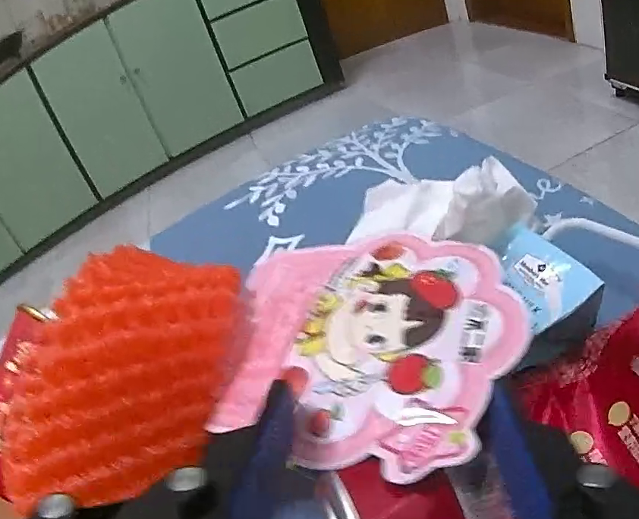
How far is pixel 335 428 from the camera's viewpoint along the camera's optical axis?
0.116 meters

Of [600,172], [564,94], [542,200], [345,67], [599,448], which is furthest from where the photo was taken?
[345,67]

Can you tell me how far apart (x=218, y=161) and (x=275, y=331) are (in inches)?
69.92

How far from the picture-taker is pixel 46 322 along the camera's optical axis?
0.417ft

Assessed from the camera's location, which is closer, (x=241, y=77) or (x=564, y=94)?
(x=564, y=94)

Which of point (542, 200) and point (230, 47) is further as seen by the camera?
point (230, 47)

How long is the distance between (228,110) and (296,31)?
43.5 cm

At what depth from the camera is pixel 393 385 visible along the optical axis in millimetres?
119

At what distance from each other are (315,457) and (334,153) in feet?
0.875

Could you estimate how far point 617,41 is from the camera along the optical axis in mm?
1097

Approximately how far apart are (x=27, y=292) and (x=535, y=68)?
2240 mm

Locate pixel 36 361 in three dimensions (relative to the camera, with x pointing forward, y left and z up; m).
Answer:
(0.119, 0.086, -0.029)

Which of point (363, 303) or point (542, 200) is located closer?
point (363, 303)

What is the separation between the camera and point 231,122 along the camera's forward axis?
1.912 m

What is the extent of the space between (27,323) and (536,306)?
0.206m

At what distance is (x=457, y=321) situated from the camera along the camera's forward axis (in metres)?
0.125

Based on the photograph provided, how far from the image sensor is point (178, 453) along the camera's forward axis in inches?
4.89

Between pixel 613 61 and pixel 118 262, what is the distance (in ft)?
5.036

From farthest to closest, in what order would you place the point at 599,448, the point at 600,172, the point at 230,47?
the point at 230,47, the point at 600,172, the point at 599,448

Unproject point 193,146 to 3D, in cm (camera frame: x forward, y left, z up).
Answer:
(190.9, 55.0, 48.1)

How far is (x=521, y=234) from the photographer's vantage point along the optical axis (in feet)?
0.541

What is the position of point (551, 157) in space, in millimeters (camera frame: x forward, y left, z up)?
(1116, -613, 280)

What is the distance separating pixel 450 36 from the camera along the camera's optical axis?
2.217 metres
